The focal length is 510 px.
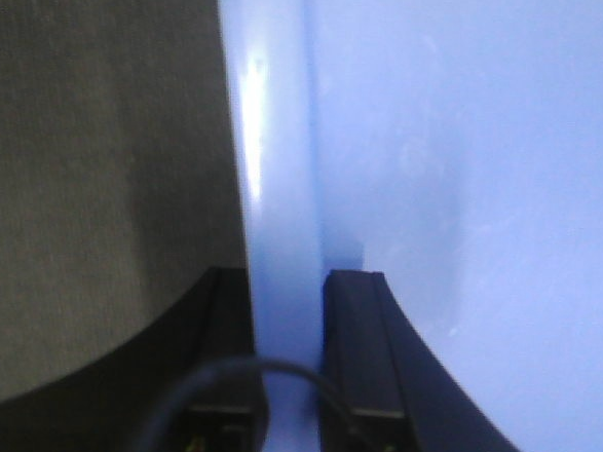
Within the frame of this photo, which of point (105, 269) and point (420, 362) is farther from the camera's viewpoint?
point (105, 269)

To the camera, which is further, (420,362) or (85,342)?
(85,342)

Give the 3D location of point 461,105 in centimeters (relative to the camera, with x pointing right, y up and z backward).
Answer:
(4.3, 3.3, -13.8)

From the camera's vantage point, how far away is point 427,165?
14.3cm

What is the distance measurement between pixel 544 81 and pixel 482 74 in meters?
0.017

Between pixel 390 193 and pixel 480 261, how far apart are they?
33 millimetres

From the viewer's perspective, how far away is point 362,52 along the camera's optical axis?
0.134 meters

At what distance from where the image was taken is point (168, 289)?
23.4 centimetres

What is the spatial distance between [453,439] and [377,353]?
2.0 cm

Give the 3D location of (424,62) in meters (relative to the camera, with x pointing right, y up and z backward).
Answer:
(0.033, 0.044, -0.135)

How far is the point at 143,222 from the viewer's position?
23.2 cm

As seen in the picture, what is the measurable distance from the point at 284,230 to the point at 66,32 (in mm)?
179

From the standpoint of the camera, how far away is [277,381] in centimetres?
9.1

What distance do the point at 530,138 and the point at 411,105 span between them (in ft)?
0.110

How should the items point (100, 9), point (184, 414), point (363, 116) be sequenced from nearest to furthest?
point (184, 414) → point (363, 116) → point (100, 9)

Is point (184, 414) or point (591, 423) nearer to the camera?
point (184, 414)

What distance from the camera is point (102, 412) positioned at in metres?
0.062

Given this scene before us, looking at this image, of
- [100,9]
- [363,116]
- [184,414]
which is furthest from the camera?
[100,9]

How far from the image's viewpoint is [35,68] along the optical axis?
21.8 centimetres

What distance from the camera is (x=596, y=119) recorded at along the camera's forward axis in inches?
5.50

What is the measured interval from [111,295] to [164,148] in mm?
73

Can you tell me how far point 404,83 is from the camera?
0.136 metres

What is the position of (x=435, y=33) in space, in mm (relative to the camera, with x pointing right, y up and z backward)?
(35, 51, -133)
